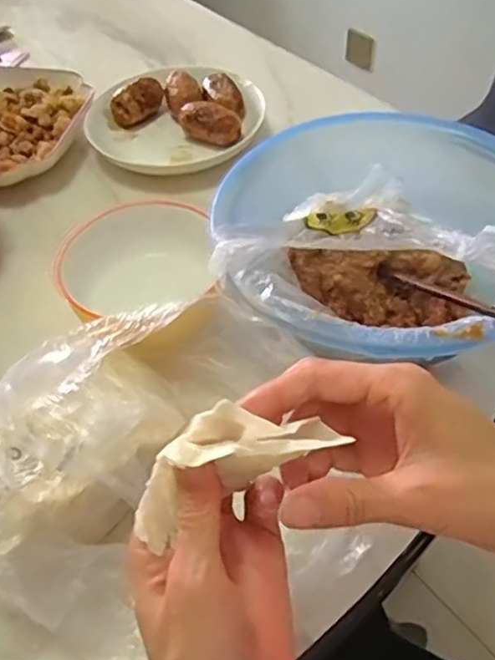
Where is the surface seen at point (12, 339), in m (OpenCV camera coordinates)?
(-0.189, 0.008, 0.504)

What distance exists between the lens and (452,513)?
252 millimetres

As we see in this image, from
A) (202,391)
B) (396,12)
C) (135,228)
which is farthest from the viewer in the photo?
(396,12)

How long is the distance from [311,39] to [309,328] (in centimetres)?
154.5

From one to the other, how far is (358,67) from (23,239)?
135.1 cm

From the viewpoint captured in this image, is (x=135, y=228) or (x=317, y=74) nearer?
(x=135, y=228)

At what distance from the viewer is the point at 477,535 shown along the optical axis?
25.3 cm

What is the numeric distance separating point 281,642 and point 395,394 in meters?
0.117

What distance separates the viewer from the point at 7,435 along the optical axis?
0.328 m

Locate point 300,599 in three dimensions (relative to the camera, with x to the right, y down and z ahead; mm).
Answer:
(30, 151, 353)

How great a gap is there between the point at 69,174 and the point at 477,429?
1.590ft

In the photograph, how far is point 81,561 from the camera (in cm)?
33.2

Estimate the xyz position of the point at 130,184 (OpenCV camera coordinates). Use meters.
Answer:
(-0.113, -0.140, 0.609)

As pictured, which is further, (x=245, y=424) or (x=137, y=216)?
(x=137, y=216)

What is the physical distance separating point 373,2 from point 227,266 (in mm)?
1391

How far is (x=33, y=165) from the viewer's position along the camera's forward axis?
1.941 ft

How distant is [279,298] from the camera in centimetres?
39.2

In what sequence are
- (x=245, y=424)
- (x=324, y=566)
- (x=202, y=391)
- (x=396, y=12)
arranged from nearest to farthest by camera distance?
(x=245, y=424), (x=324, y=566), (x=202, y=391), (x=396, y=12)

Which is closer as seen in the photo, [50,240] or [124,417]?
[124,417]

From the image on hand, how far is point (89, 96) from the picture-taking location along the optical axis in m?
0.652

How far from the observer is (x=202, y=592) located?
0.245 meters

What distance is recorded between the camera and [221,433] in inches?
10.31

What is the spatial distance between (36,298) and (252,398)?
0.313 meters
